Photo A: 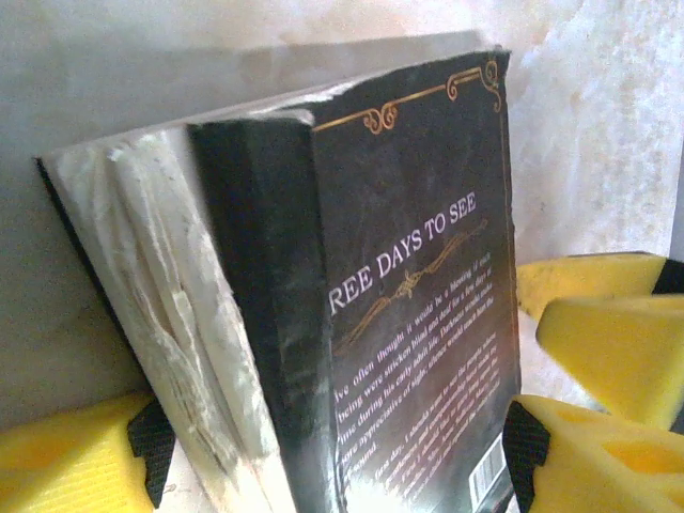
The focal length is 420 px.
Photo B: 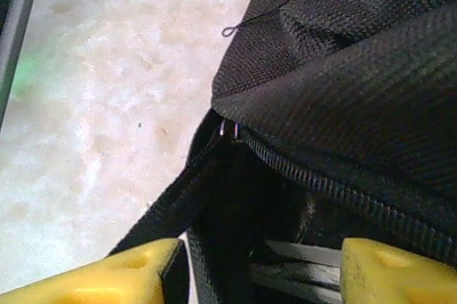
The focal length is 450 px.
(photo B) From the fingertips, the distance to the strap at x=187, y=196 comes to 27 millimetres.
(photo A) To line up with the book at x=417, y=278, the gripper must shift right.
